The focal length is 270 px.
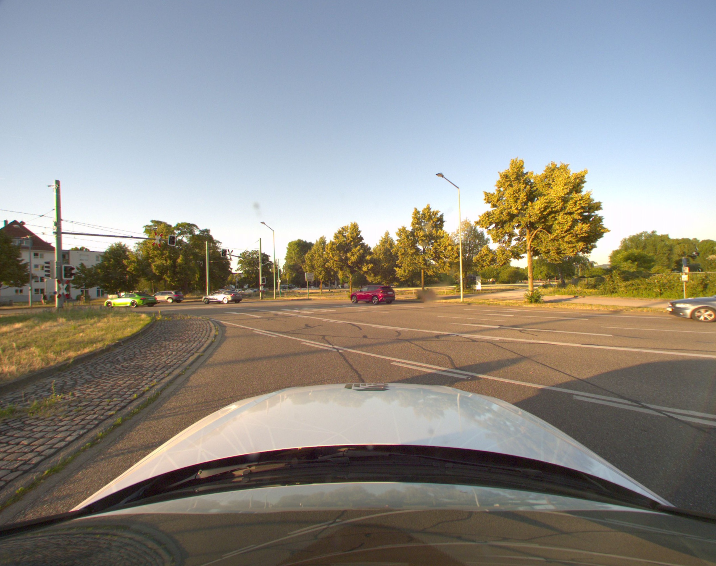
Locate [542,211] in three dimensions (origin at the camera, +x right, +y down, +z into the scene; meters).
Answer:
(10.81, -4.17, 16.16)

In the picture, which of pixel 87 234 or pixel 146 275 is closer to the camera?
pixel 87 234

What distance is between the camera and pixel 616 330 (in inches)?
339

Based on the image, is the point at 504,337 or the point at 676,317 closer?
the point at 504,337

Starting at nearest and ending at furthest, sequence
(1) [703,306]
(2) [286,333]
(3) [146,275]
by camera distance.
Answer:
(2) [286,333] → (1) [703,306] → (3) [146,275]

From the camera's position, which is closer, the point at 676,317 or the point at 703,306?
the point at 703,306

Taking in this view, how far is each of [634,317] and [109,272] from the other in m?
62.8

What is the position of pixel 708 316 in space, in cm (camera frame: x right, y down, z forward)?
(1326, 131, 1028)

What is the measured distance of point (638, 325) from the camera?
380 inches

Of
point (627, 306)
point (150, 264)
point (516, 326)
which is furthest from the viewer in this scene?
point (150, 264)

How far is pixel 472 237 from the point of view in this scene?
31134mm

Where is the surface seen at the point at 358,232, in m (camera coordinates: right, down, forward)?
(-0.62, -6.08, 33.66)

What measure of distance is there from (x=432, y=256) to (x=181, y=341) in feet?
71.7

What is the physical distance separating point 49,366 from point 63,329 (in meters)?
6.68

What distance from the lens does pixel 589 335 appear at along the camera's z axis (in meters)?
7.75

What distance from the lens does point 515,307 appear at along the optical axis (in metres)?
17.7

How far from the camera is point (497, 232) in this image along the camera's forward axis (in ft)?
65.0

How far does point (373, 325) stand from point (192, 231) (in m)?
48.5

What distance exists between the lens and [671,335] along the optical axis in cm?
769

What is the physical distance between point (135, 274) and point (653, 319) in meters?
52.6

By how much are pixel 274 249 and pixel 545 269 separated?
145 feet

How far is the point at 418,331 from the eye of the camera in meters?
8.68

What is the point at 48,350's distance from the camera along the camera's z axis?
19.1 feet
